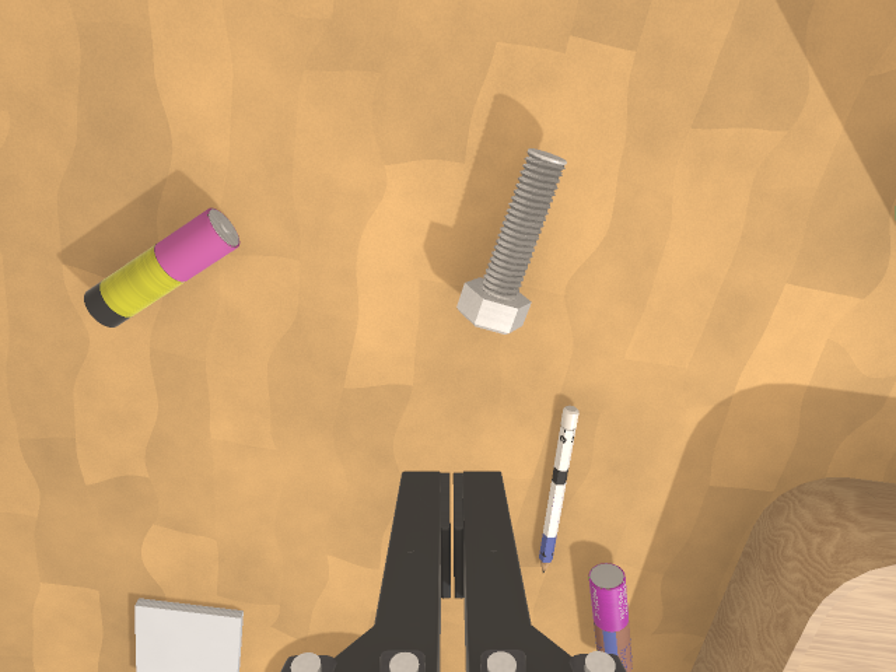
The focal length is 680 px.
**Question:** What's the left-right, up-down, front-back correction to get the jaws on the battery at <161, 268> (mm)? Use signs: + is right and down and forward.
**Answer:** -112, -17, 123

**Question:** What's the left-right, up-down, front-back correction to get the jaws on the bolt (mm)? Positive means right and down and forward.
**Answer:** 25, -24, 123

**Question:** What's the left-right, up-down, front-back correction to get the jaws on the battery at <611, 612> (mm)? Count right and down and forward as positive.
**Answer:** 81, 167, 126

**Question:** What's the left-right, up-down, front-back correction to get the jaws on the tile (mm)? Positive means right and down and forward.
**Answer:** -142, 197, 137

**Question:** What's the left-right, up-down, front-back correction to get the jaws on the point at <447, 35> (mm)? Use signs: + is right and down and forward.
**Answer:** -1, -99, 142

**Question:** What's the left-right, up-down, front-back correction to get the jaws on the point at <756, 102> (mm)? Count right and down and forward as positive.
**Answer:** 116, -76, 143

**Question:** The point at <245, 133> is on the left or the right of the end effector?
**Answer:** left

